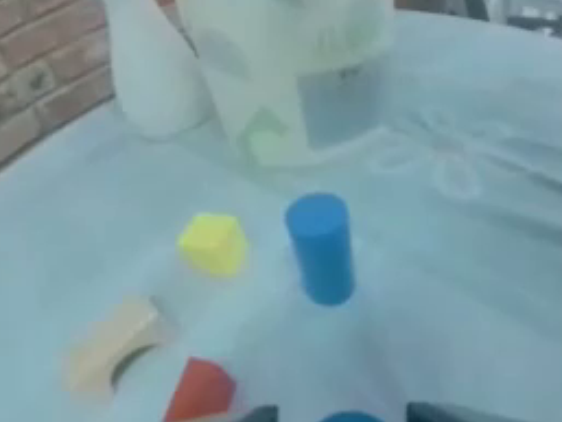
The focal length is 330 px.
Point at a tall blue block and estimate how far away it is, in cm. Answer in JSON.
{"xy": [322, 243], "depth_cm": 16.2}
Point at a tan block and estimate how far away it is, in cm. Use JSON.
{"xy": [116, 342], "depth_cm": 16.0}
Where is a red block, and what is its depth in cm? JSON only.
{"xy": [200, 388], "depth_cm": 14.0}
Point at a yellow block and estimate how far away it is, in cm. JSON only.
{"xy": [211, 243], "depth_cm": 20.0}
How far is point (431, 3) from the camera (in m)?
1.123
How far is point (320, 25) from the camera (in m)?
0.207
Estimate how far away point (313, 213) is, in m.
0.166
